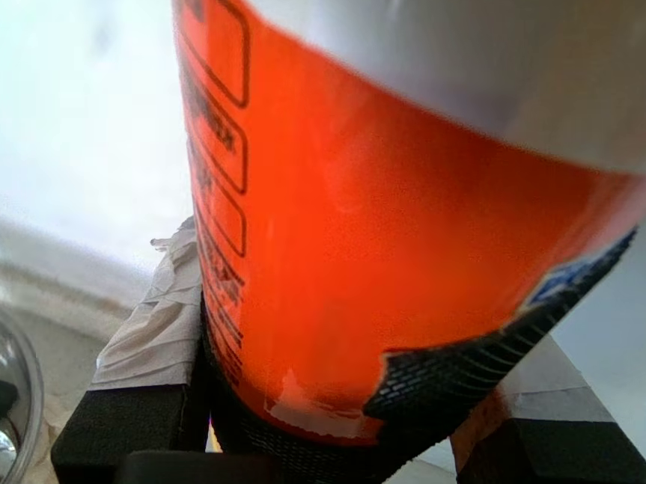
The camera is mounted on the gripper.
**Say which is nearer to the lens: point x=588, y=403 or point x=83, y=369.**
point x=588, y=403

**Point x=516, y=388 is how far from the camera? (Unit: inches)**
3.6

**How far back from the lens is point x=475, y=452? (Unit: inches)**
3.7

